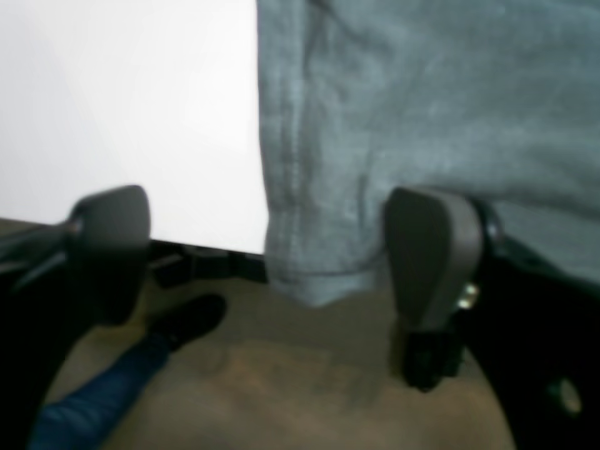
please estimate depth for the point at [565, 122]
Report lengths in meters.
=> About 0.131 meters.
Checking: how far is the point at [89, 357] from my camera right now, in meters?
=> Roughly 0.810 meters from the viewpoint.
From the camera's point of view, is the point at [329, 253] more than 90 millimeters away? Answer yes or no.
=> Yes
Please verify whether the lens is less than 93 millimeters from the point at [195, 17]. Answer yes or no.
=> No
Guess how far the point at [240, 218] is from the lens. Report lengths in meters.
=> 0.136 meters or so.
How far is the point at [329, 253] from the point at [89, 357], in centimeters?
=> Straight line: 92.6 centimeters.
